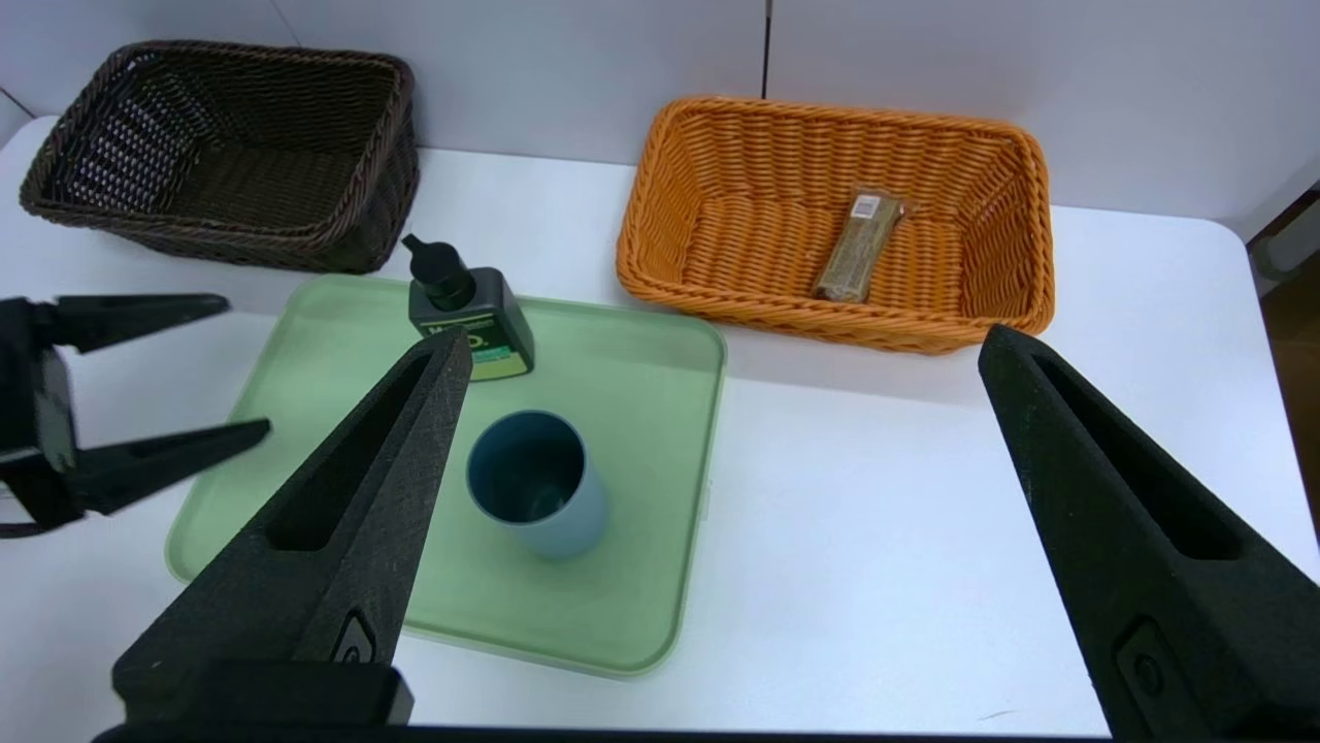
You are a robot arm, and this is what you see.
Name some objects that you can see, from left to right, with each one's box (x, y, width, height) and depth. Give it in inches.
- dark brown wicker basket: [20, 41, 399, 231], 26.0 in
- green tray: [166, 277, 560, 398], 20.6 in
- black bottle: [402, 234, 132, 147], 17.0 in
- blue cup: [467, 411, 141, 148], 18.2 in
- orange wicker basket: [617, 97, 437, 257], 23.3 in
- brown plastic packet: [813, 188, 95, 114], 20.7 in

